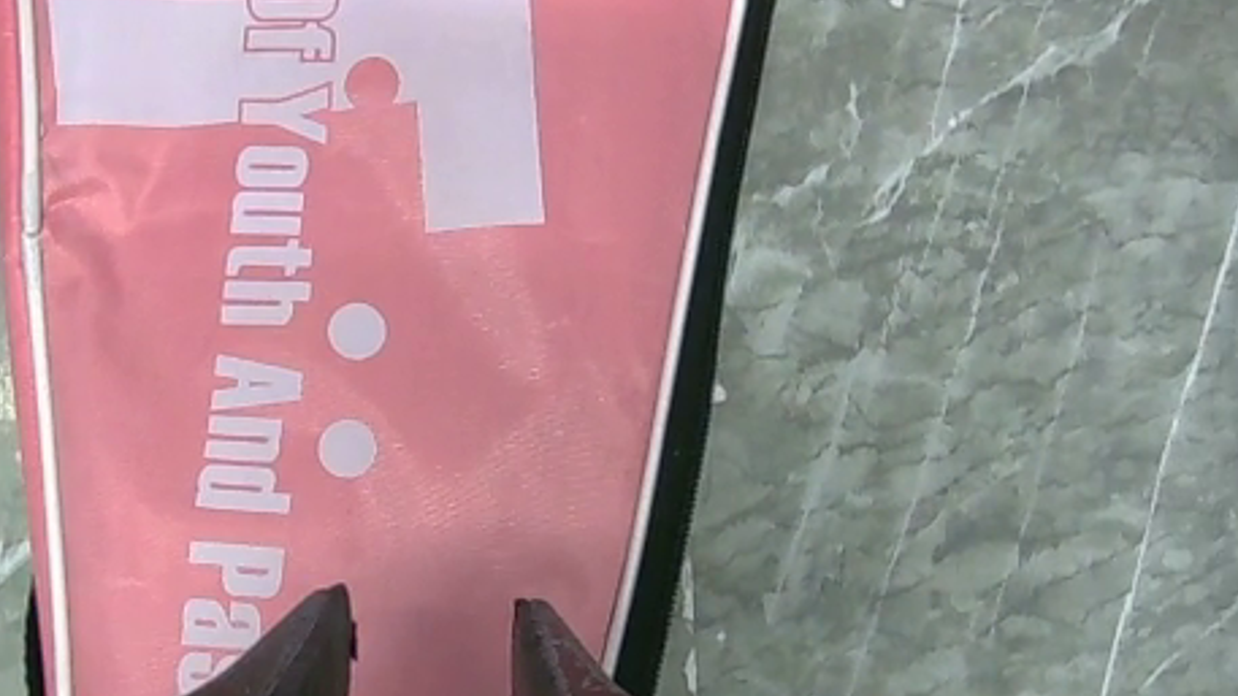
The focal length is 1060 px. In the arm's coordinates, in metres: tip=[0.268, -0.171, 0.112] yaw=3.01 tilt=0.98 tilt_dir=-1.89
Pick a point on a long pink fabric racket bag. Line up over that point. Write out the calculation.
Long pink fabric racket bag: at (372, 120)
Going straight down, the gripper lands at: (334, 598)
Gap right in the picture ~ 0.001 m
Gap up in the picture ~ 0.099 m
Picture right, in the arm's axes = (cos(yaw), sin(yaw)) = (cos(3.01), sin(3.01)) = (-0.991, 0.131)
Picture up, in the arm's axes = (-sin(yaw), cos(yaw)) = (-0.131, -0.991)
Move = gap right * picture right + gap up * picture up = 0.001 * (-0.991, 0.131) + 0.099 * (-0.131, -0.991) = (-0.014, -0.098) m
Target = tip + move = (0.268, -0.171) + (-0.014, -0.098) = (0.254, -0.269) m
Distance to move = sqrt((-0.014)**2 + (-0.098)**2) = 0.099 m
Lined up to begin with (within 0.02 m)? 0.099 >= 0.02, so no
